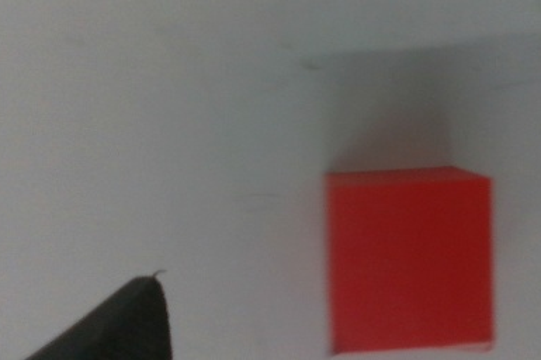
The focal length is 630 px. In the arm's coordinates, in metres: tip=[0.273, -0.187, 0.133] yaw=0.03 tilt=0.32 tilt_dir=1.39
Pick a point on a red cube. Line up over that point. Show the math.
Red cube: at (411, 262)
Going straight down, the gripper lands at: (349, 243)
Gap right in the image ≈ 0.017 m
Gap up in the image ≈ -0.007 m
Image right, in the arm's axes = (cos(yaw), sin(yaw)) = (cos(0.03), sin(0.03)) = (1.000, 0.030)
Image up, in the arm's axes = (-sin(yaw), cos(yaw)) = (-0.030, 1.000)
Move = gap right × image right + gap up × image up = 0.017 × (1.000, 0.030) + (-0.007) × (-0.030, 1.000) = (0.017, -0.006) m
New position = tip + move = (0.273, -0.187) + (0.017, -0.006) = (0.290, -0.193) m
Distance to move = √(0.017² + (-0.006)²) = 0.018 m
Already lined up (within 0.02 m)? 0.018 < 0.02, so yes
